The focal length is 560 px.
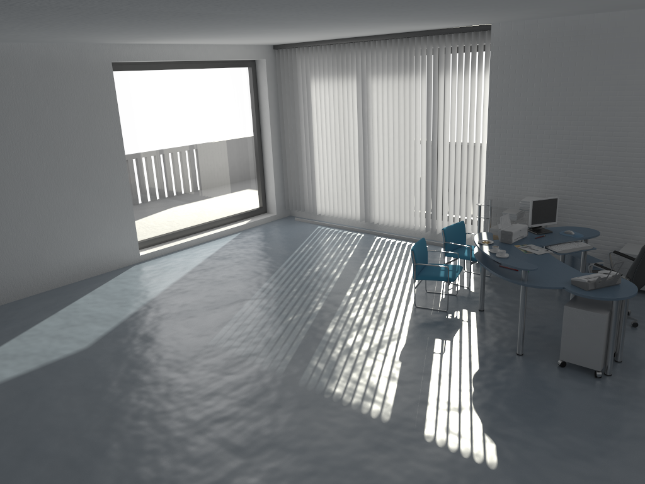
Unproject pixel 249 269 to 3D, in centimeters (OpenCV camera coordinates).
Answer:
(-106, 40, 811)

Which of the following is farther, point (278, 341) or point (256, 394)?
point (278, 341)

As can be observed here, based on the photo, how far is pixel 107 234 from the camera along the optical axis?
26.8 ft

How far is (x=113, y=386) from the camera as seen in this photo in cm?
516

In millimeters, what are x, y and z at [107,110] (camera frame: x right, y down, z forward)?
(-3038, -1855, 7890)

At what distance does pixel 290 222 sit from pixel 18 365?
19.0ft

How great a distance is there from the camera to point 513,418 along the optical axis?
4.40 metres

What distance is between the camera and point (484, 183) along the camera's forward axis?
8219mm

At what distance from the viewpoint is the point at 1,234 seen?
7.09 metres

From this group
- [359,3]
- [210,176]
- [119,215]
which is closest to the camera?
[359,3]

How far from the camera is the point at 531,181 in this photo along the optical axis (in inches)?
299

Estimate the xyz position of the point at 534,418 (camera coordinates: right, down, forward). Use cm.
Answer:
(167, 139, 440)

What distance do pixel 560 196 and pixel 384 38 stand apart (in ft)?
11.6

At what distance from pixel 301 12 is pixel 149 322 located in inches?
149

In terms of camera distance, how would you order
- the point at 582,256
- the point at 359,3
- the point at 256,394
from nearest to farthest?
the point at 359,3, the point at 256,394, the point at 582,256

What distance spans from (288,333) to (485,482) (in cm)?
280

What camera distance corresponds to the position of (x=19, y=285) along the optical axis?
7.34 m

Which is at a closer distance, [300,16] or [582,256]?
[300,16]

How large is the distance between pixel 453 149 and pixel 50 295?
19.9 ft

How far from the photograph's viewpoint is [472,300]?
6.67 m

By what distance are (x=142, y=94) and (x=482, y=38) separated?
510 cm

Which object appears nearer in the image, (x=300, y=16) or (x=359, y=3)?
(x=359, y=3)

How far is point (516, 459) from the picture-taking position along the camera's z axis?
12.9 feet
